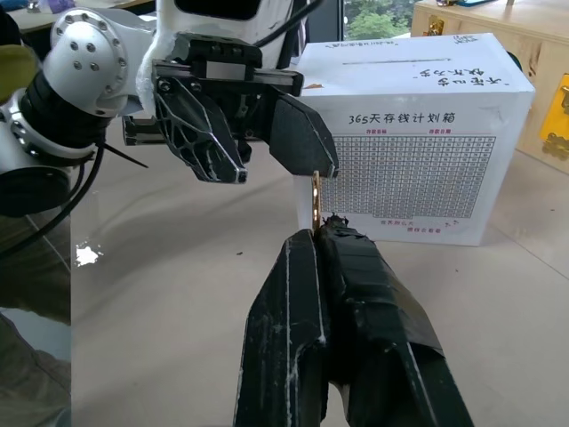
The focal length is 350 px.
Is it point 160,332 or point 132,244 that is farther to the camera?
point 132,244

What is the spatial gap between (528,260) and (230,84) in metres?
0.275

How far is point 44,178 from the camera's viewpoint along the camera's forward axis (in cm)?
26.2

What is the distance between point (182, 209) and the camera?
0.379 meters

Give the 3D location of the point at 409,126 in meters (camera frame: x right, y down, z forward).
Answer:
(0.090, -0.060, 0.243)

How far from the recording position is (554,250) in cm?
28.6

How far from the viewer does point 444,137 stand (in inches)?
9.52

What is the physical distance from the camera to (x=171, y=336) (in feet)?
0.887

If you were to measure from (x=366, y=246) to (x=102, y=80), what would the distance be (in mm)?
212

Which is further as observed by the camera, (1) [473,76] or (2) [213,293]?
(2) [213,293]

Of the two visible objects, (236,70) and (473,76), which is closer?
(236,70)

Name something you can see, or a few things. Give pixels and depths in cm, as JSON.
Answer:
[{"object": "gold coin", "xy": [316, 203], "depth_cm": 11.5}]

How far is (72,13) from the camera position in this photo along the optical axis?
0.669 feet

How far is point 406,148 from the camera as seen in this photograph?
0.254 meters

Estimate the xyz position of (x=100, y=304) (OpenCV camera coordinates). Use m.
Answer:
(-0.155, 0.079, 0.300)

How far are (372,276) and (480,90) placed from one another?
20.6cm

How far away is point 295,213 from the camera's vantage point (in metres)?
0.356

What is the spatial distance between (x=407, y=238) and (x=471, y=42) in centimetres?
16.7
